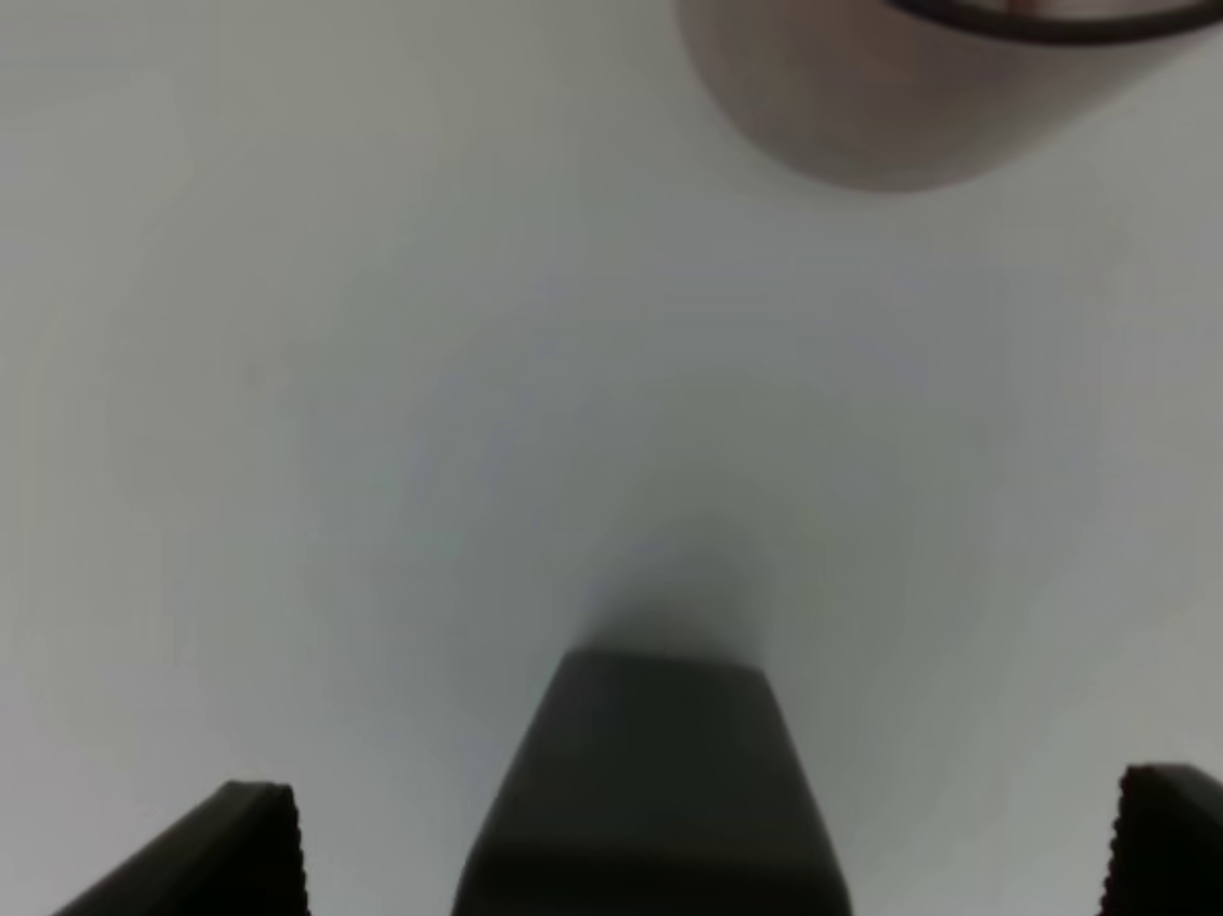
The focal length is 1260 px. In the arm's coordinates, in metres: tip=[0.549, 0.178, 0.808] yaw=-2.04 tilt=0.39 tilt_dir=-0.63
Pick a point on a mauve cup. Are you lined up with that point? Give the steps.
Mauve cup: at (902, 123)
Spot straight below the gripper: (696, 769)
Gap right in the image ≈ 0.028 m
Gap up in the image ≈ 0.077 m
Image right, in the arm's axes = (cos(yaw), sin(yaw)) = (cos(-2.04), sin(-2.04)) = (-0.452, -0.892)
Image up, in the arm's axes = (-sin(yaw), cos(yaw)) = (0.892, -0.452)
Move = gap right × image right + gap up × image up = 0.028 × (-0.452, -0.892) + 0.077 × (0.892, -0.452) = (0.056, -0.060) m
Target = tip + move = (0.549, 0.178) + (0.056, -0.060) = (0.605, 0.118) m
Length of the move = √(0.056² + (-0.060)²) = 0.082 m
Lined up (within 0.02 m)? 0.082 ≥ 0.02, so no
